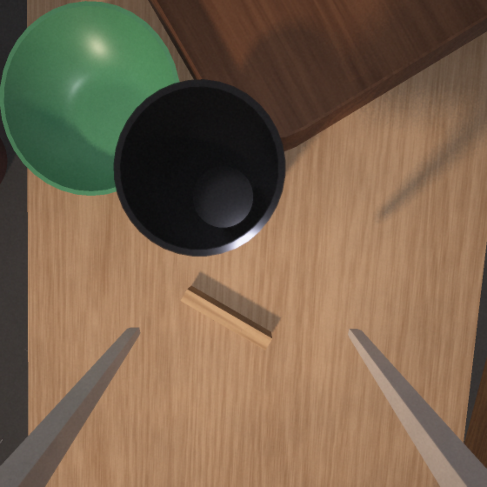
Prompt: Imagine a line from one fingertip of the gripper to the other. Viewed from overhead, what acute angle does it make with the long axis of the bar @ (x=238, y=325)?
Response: About 29 degrees.

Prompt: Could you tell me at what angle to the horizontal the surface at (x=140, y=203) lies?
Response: About 81 degrees.

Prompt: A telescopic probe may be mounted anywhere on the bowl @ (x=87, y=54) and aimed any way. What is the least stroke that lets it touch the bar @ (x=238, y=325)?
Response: About 0.083 m.

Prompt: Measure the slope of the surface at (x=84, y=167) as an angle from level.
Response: About 39 degrees.

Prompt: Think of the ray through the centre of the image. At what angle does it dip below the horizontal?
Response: About 86 degrees.

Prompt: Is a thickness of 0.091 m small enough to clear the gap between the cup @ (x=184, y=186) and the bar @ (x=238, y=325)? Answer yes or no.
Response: No.

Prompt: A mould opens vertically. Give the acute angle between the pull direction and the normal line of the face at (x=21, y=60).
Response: About 63 degrees.

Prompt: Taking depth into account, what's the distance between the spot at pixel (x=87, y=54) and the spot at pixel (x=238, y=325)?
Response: About 0.229 m.

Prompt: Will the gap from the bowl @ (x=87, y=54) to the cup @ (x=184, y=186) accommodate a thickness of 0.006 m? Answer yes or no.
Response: Yes.

